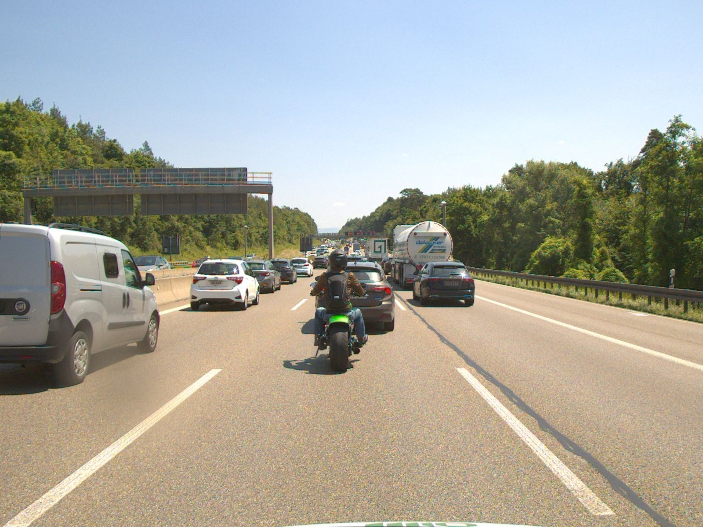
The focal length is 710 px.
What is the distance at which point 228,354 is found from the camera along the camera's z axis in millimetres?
11701

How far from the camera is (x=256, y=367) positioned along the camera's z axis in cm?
1034

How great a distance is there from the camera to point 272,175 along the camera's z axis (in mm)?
64165

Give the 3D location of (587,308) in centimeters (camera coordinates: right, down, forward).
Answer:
(780, 142, 2311)

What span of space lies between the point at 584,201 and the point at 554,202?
42.9 feet

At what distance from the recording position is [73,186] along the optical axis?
63.4 m

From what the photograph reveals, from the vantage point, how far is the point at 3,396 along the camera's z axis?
819 centimetres

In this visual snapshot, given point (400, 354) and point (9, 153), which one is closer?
point (400, 354)

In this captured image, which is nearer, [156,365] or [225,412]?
[225,412]

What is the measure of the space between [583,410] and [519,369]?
277cm

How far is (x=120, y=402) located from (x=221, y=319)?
10.9 metres

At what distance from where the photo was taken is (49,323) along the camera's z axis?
8319 mm

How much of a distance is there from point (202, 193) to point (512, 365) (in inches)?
2201

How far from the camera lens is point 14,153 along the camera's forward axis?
3142 inches

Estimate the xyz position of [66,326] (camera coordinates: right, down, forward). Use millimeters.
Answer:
(-3314, 697, 8432)

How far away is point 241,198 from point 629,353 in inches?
2177

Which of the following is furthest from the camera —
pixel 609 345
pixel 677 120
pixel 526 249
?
pixel 526 249

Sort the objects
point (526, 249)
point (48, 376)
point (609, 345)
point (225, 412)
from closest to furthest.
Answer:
point (225, 412), point (48, 376), point (609, 345), point (526, 249)

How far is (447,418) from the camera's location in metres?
6.93

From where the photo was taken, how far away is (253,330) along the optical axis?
52.0ft

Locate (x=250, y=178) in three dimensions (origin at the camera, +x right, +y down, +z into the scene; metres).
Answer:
(-8.98, -7.28, 63.79)

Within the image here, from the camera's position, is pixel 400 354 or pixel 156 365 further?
pixel 400 354

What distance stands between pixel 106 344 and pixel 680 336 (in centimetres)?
1141
